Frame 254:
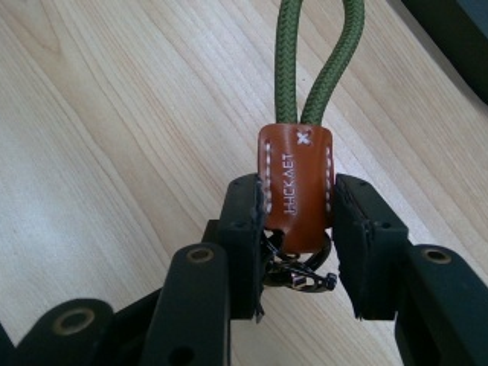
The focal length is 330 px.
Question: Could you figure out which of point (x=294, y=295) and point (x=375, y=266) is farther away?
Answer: point (x=294, y=295)

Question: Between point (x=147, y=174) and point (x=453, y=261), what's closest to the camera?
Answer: point (x=453, y=261)

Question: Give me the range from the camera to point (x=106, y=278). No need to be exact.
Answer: 7 in

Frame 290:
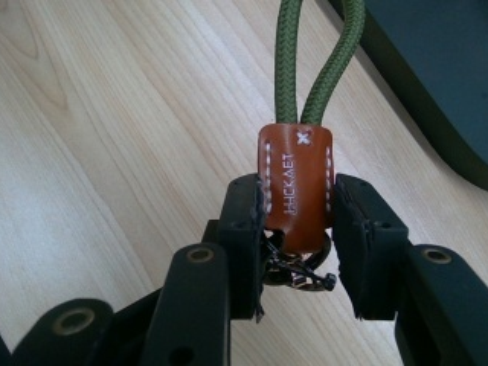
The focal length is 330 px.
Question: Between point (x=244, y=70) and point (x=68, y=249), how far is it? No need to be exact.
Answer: 6 in

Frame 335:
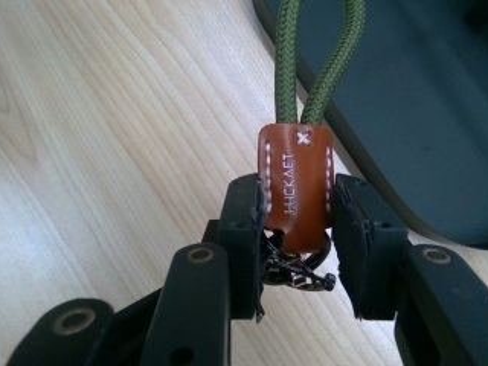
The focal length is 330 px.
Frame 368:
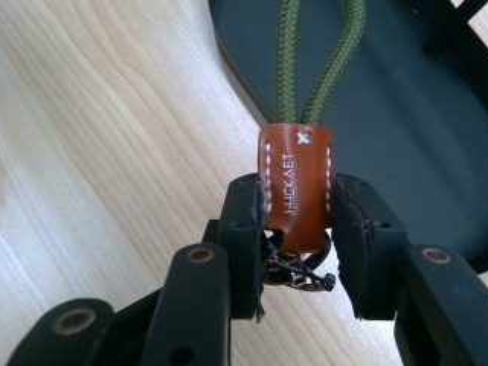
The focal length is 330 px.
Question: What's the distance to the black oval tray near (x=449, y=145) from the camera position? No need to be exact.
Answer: 9 in

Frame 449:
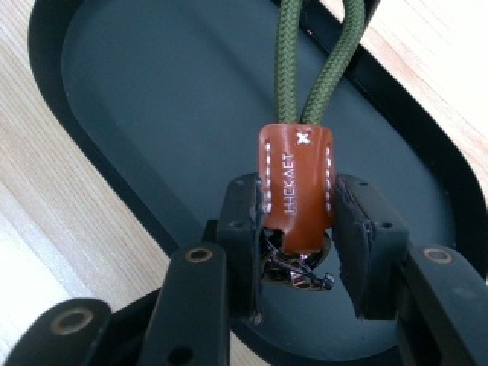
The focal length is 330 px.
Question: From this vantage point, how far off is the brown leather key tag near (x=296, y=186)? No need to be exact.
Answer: 4 in

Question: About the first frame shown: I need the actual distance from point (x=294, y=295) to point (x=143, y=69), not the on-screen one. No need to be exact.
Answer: 6 in

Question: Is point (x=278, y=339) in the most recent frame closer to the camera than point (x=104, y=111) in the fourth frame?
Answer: yes

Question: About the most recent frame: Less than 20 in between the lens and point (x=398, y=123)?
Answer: yes

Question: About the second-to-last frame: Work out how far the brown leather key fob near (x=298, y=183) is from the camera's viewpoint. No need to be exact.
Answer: 4 in

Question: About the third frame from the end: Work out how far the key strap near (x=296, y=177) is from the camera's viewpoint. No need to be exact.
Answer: 4 in

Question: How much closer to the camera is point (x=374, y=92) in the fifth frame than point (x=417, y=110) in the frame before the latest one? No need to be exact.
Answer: 2 in

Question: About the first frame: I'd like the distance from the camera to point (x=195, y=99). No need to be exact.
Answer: 7 in

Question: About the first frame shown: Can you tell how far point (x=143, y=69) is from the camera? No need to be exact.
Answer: 8 in

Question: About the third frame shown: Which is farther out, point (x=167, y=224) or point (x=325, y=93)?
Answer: point (x=167, y=224)

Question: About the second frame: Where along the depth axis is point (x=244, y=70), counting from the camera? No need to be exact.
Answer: 9 in

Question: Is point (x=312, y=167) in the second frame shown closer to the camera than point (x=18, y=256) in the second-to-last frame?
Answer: yes

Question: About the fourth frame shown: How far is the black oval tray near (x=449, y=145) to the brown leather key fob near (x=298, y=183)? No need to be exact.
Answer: 8 in

